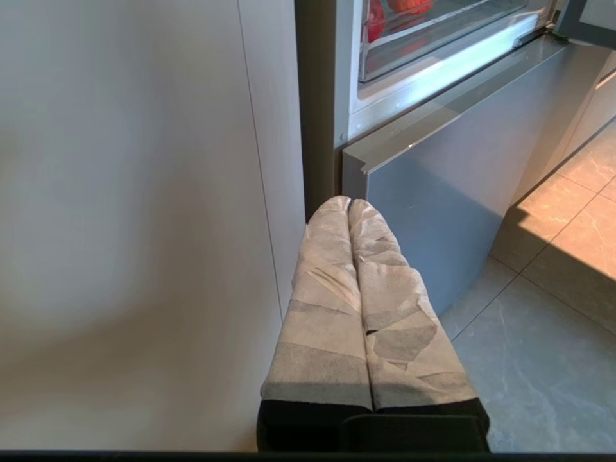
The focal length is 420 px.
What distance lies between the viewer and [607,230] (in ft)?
4.76

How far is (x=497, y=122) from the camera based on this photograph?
2.336ft

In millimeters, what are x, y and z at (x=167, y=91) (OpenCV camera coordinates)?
(-118, -117, 350)

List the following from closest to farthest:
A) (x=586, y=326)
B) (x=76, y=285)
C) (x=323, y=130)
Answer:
(x=76, y=285) → (x=323, y=130) → (x=586, y=326)

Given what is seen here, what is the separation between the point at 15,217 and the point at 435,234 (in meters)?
0.67

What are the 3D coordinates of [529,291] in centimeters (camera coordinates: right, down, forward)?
(69.5, 19.1, 129.7)

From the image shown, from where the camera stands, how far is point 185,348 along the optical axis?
564 mm

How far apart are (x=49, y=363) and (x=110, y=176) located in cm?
20.6

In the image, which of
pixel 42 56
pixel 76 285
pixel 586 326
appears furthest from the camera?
pixel 586 326

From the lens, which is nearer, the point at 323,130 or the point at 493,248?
the point at 323,130

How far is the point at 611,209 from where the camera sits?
59.74 inches

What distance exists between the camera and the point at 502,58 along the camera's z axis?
0.72m

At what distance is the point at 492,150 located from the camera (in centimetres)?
76.7

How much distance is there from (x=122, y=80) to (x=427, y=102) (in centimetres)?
44.1

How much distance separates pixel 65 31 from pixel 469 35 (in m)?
0.59

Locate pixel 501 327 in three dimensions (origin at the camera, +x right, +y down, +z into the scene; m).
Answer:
(0.571, 0.286, 1.221)

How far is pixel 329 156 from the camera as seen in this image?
54.4cm

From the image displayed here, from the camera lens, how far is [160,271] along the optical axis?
17.85 inches

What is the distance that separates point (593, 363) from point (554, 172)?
0.83 meters

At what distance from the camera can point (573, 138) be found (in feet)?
4.91

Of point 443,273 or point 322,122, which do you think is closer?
point 322,122

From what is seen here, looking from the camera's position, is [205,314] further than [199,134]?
Yes

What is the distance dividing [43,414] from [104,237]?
22.2 cm
